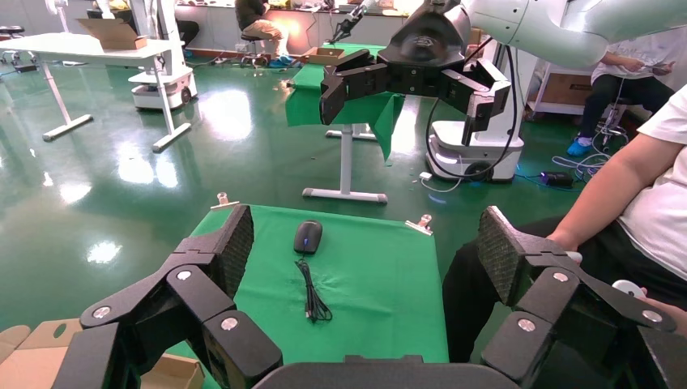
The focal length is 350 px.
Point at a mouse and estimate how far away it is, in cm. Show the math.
Position in the image: (309, 232)
Opposite edges: (304, 253), (311, 219)
Apparent size = √((311 - 304)² + (253 - 219)²) = 35 px
Physical size ≈ 8.2 cm
Distance from the camera = focal length · physical size / apparent size = 350 · 8.2 / 35 = 82.0 cm
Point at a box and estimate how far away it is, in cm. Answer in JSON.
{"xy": [32, 350], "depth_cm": 59.8}
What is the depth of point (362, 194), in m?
2.19
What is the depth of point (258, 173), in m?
2.59
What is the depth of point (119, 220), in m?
2.09
